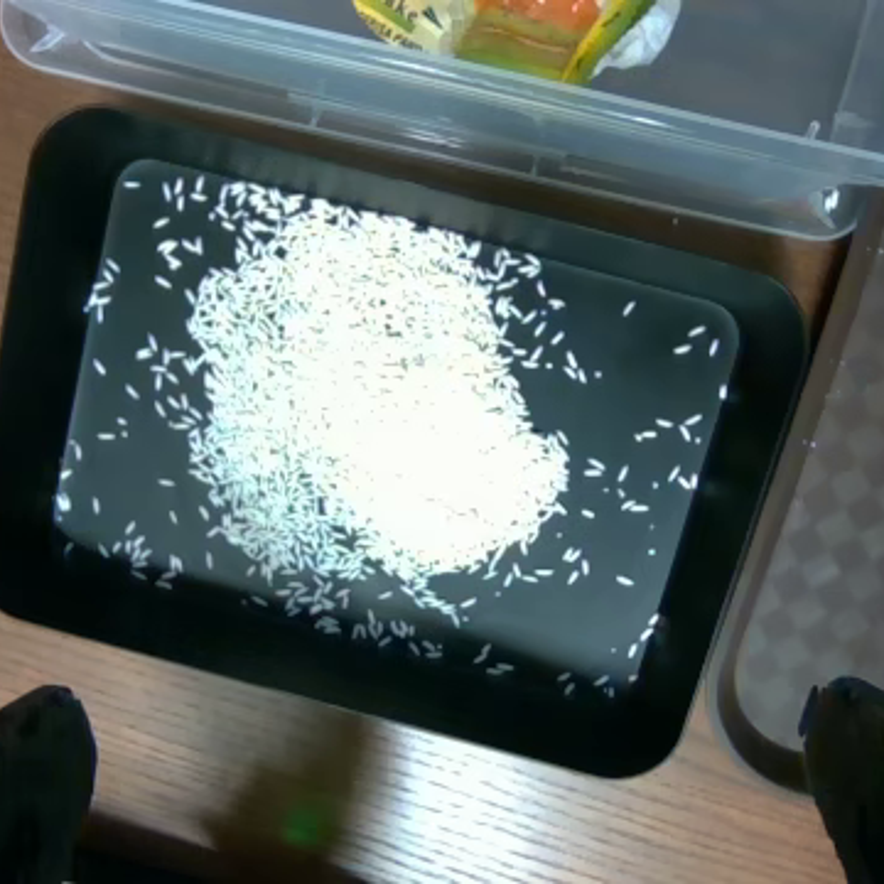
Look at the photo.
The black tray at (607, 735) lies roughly 9 in from the fingertips.
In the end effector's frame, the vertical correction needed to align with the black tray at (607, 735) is 7 in down.
